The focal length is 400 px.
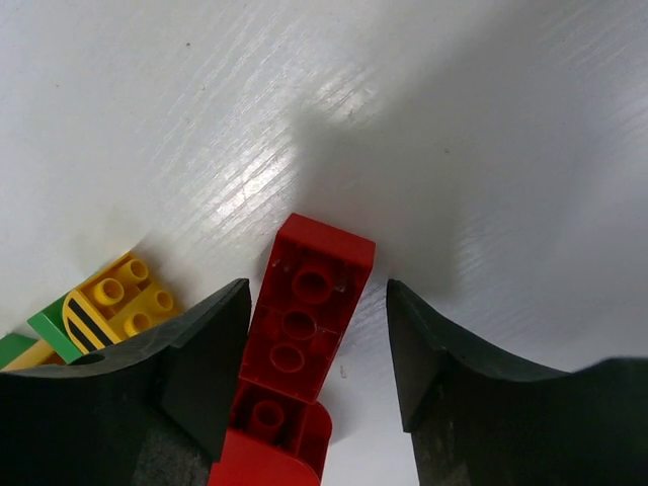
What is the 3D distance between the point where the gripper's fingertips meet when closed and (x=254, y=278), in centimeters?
2.6

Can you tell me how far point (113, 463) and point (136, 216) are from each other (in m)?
0.109

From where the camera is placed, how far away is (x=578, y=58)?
4.34 inches

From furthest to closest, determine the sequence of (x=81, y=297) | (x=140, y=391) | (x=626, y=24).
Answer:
(x=81, y=297) > (x=626, y=24) > (x=140, y=391)

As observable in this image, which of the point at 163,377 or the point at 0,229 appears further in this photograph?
the point at 0,229

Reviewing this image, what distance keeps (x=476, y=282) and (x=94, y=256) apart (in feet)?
0.501

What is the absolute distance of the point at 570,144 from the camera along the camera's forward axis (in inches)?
4.69

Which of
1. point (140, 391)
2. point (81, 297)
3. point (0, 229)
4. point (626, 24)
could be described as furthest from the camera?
point (0, 229)

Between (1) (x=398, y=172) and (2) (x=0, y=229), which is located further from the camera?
(2) (x=0, y=229)

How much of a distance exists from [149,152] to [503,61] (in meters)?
0.121

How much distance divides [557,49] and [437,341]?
0.089 m

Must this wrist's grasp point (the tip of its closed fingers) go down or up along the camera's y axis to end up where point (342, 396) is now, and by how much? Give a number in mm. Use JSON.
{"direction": "down", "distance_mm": 49}

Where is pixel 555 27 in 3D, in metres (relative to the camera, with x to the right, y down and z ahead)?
(0.061, -0.059, 0.109)

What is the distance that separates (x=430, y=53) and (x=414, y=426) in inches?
4.07

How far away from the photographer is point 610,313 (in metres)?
0.138

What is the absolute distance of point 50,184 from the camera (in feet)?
0.507

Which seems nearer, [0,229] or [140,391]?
[140,391]

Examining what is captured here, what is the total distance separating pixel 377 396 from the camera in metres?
0.169

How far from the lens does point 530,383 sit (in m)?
0.043

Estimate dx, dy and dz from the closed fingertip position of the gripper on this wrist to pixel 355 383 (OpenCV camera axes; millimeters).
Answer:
(16, 42, 19)

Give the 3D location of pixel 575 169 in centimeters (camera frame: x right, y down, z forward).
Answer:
(7.5, -2.2, 12.2)

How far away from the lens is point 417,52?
116mm

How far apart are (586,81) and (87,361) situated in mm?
142

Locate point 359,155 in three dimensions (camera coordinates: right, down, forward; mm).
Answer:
(9, -28, 131)

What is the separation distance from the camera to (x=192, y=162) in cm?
14.1

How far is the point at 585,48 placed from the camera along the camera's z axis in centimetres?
10.9

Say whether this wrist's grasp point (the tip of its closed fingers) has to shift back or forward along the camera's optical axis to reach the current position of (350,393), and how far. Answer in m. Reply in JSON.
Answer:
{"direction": "forward", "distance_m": 0.022}
